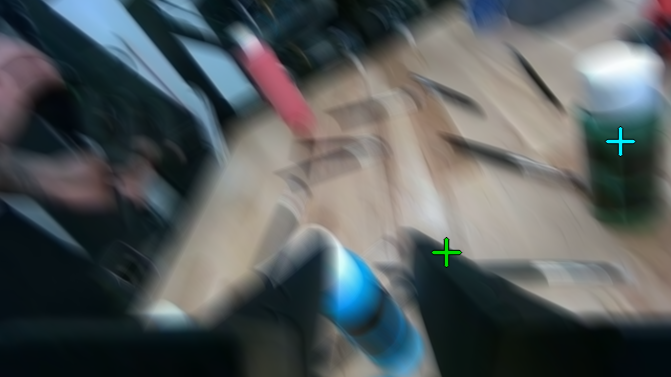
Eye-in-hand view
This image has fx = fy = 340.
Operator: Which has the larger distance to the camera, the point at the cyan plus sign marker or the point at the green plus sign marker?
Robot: The point at the cyan plus sign marker
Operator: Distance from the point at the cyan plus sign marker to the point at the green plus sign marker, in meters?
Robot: About 0.135 m
